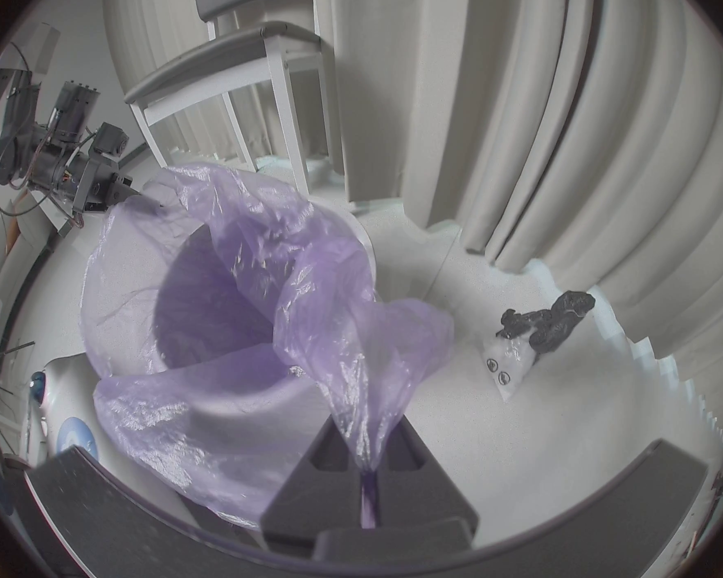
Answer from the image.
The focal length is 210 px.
**Question:** Is distance camera to point (311, 104) smaller than 0.4 metres? Format: JSON
**Answer:** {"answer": false}

**Question:** Is distance camera to point (248, 153) smaller than 1.1 metres? Format: JSON
**Answer:** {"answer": true}

**Question:** Is distance camera to point (555, 299) smaller than 0.83 metres? Format: JSON
**Answer:** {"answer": true}

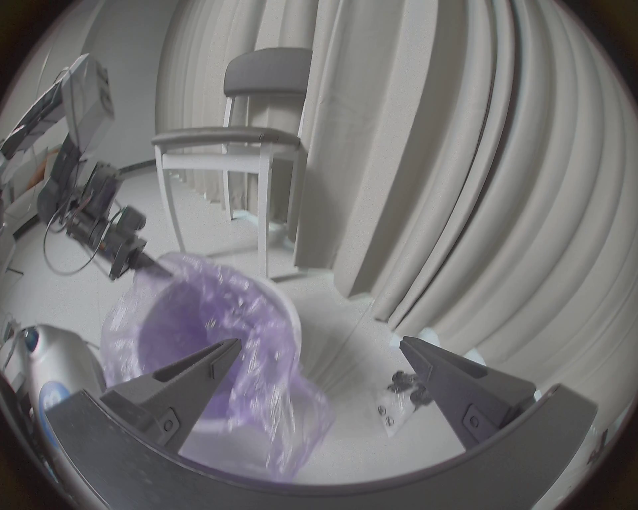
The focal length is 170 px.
**Question:** Is distance camera to point (399, 223) smaller than 0.2 metres? Format: JSON
**Answer:** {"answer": false}

**Question:** Is distance camera to point (323, 206) smaller than 0.35 metres? Format: JSON
**Answer:** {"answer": false}

**Question:** Is distance camera to point (318, 257) smaller than 0.8 metres? Format: JSON
**Answer:** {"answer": true}

